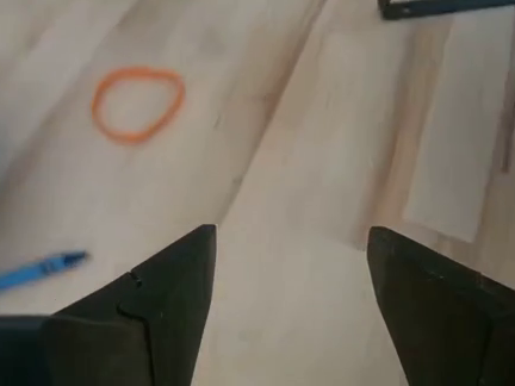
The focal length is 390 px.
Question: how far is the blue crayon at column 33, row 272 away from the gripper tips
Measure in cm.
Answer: 17.1

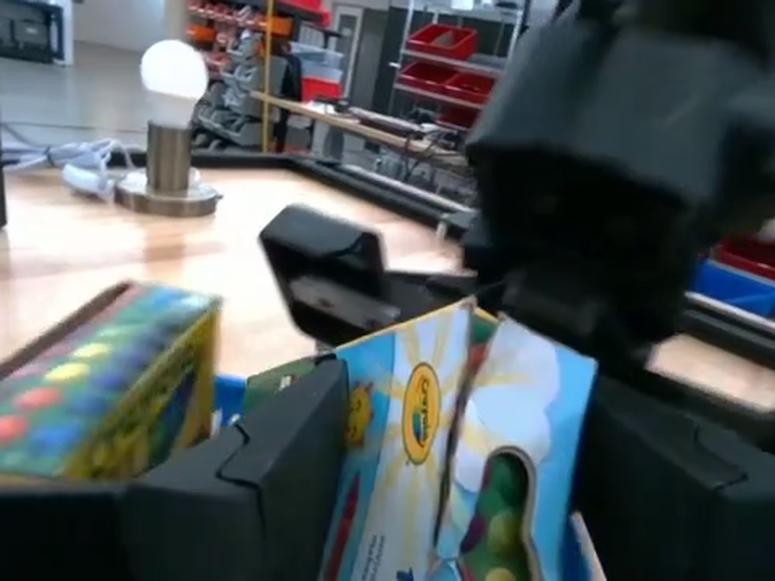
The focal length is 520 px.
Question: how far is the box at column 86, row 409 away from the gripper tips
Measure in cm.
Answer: 6.9

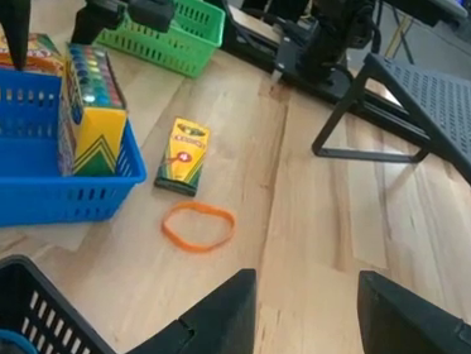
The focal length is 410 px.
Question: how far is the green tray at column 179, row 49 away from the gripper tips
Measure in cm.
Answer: 44.0

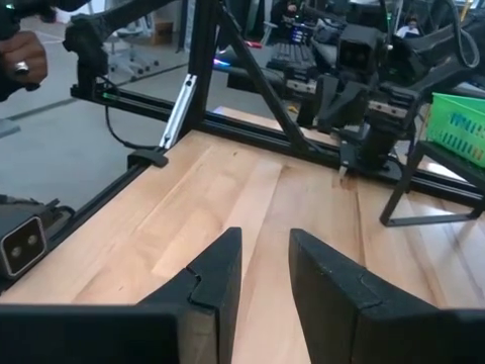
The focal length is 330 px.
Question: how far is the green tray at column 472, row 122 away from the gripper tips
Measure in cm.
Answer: 39.2

